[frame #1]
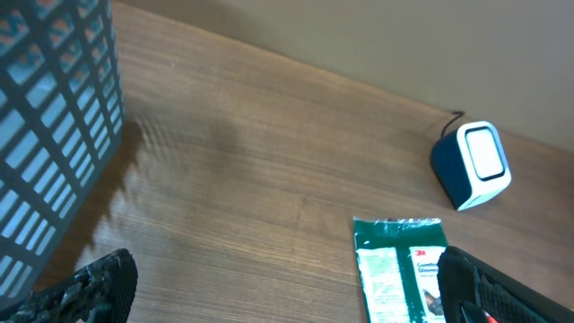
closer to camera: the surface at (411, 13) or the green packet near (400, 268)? green packet near (400, 268)
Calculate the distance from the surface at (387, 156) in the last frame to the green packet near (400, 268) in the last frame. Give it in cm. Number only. 19.3
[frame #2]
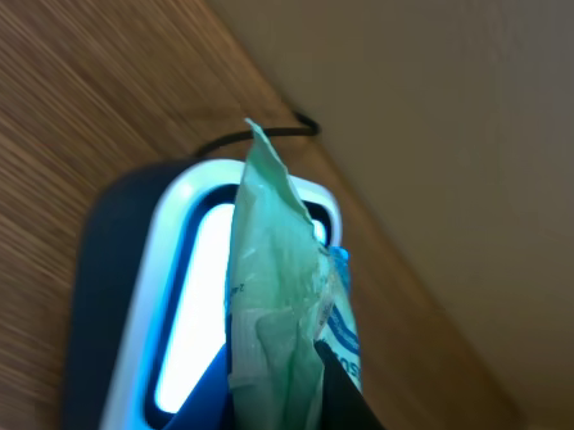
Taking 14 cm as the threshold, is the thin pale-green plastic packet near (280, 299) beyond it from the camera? no
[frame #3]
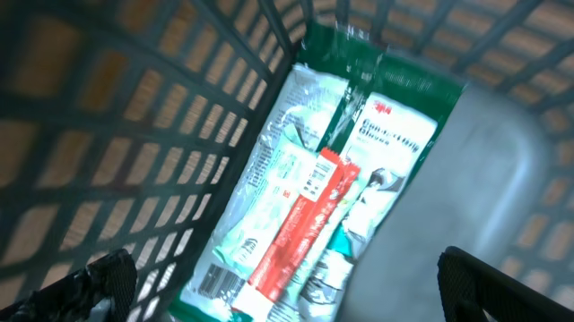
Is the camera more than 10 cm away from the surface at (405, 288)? yes
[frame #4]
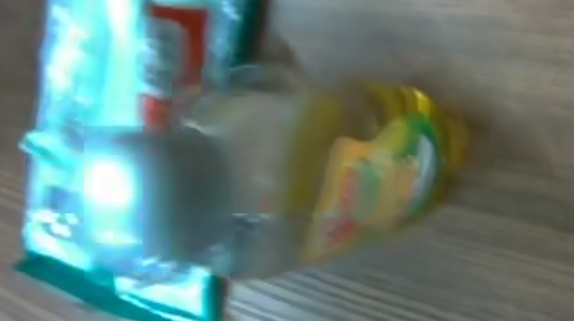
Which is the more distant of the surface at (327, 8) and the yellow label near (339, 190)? surface at (327, 8)
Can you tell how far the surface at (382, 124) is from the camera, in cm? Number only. 18.9
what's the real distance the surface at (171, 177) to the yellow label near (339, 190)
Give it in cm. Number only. 5.9
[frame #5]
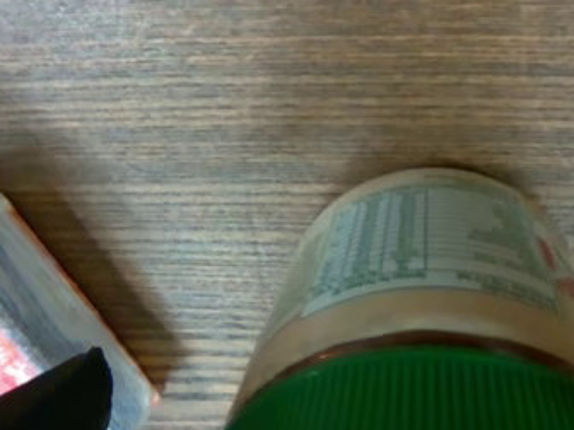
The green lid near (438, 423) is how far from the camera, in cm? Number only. 6.1
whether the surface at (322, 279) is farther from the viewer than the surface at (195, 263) no
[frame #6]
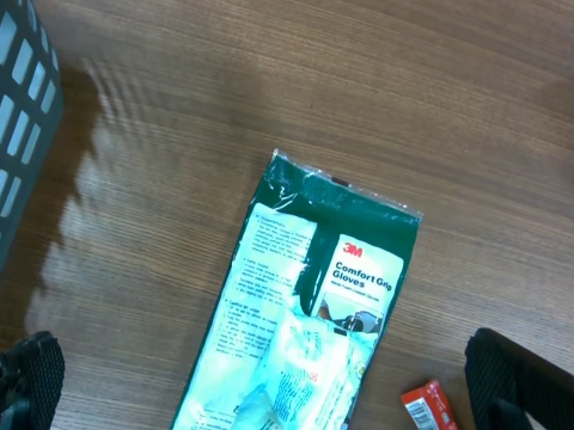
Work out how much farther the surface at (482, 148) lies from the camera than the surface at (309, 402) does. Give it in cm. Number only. 10.0
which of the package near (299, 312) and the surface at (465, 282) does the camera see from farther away surface at (465, 282)
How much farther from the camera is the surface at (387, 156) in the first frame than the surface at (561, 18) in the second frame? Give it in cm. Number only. 31.0
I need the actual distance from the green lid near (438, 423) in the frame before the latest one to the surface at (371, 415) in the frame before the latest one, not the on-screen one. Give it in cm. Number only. 0.8
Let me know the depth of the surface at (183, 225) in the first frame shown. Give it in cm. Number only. 35.7
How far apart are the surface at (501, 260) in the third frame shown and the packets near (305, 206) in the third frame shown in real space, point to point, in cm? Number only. 15.5
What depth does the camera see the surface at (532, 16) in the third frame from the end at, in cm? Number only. 22.7
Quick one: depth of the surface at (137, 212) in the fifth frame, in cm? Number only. 14.4
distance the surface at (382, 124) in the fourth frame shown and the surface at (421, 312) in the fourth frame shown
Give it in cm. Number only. 11.3
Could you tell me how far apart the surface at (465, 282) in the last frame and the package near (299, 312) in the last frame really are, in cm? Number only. 15.9
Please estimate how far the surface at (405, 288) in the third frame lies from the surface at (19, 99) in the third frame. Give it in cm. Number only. 26.8
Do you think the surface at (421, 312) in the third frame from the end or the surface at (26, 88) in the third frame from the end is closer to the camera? surface at (421, 312) in the third frame from the end
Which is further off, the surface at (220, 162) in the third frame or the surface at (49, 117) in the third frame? surface at (220, 162) in the third frame
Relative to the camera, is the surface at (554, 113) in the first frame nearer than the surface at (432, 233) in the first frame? no
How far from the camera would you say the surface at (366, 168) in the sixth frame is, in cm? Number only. 33.5
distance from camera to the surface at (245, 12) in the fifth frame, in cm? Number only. 11.5
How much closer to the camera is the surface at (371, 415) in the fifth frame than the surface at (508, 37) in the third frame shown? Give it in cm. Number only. 10.8
